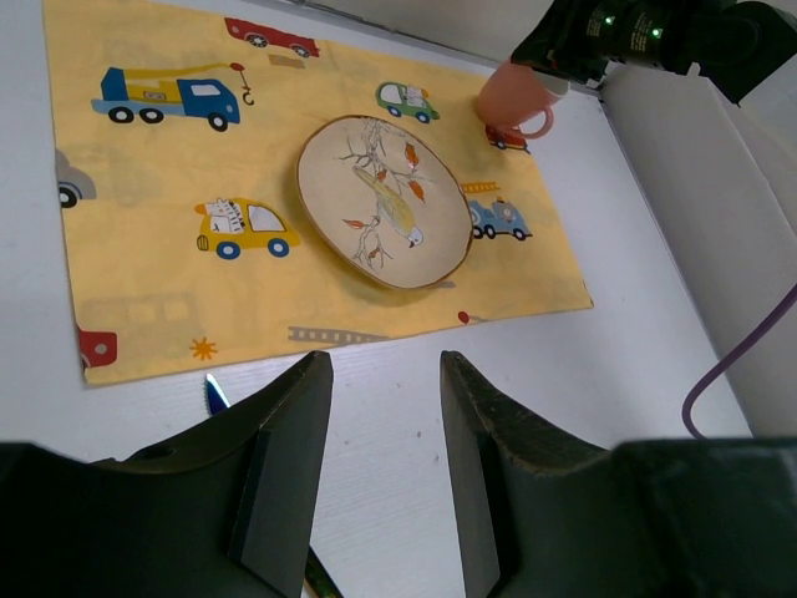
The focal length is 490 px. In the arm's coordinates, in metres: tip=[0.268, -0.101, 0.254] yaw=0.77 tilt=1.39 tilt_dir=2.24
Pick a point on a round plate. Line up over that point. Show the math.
Round plate: at (382, 199)
Going straight down, the gripper lands at: (225, 470)
Gap right in the image ≈ 0.113 m
Gap up in the image ≈ 0.273 m
Image right, in the arm's axes = (cos(yaw), sin(yaw)) = (cos(0.77), sin(0.77)) = (0.718, 0.696)
Image up, in the arm's axes = (-sin(yaw), cos(yaw)) = (-0.696, 0.718)
Move = gap right × image right + gap up × image up = 0.113 × (0.718, 0.696) + 0.273 × (-0.696, 0.718) = (-0.109, 0.275) m
Target = tip + move = (0.268, -0.101) + (-0.109, 0.275) = (0.159, 0.174) m
Length of the move = √((-0.109)² + 0.275²) = 0.296 m
Lined up already (within 0.02 m)? 0.296 ≥ 0.02, so no
